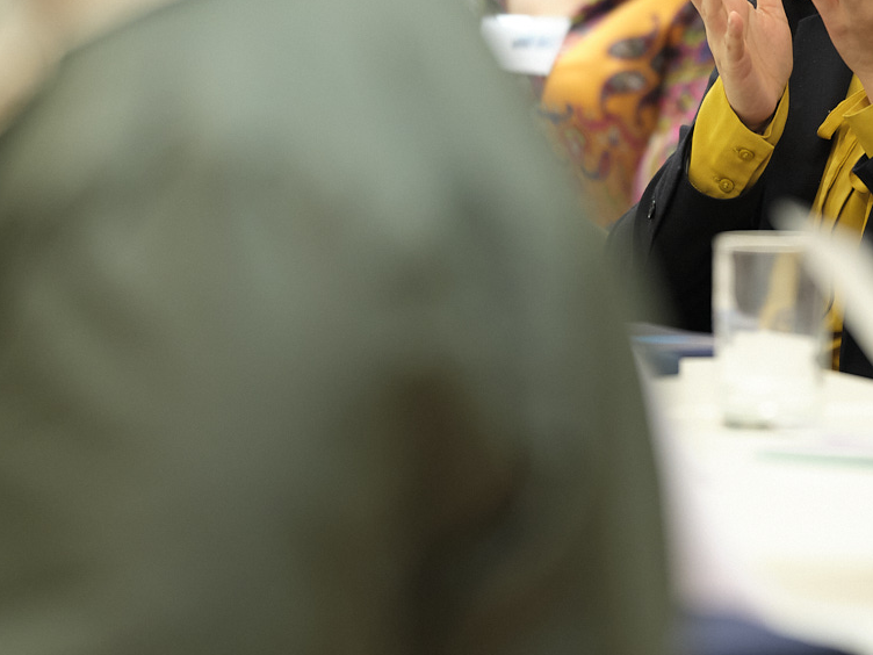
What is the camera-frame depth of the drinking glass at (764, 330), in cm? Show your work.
Opposite edges: (770, 232), (770, 428)
Physical size parallel to the image plane ≈ 10.9 cm
Apparent size = 428 − 232 = 196 px
Focal length ≈ 9180 px
Distance = focal length × physical size / apparent size = 9180 × 10.9 / 196 = 510.5 cm
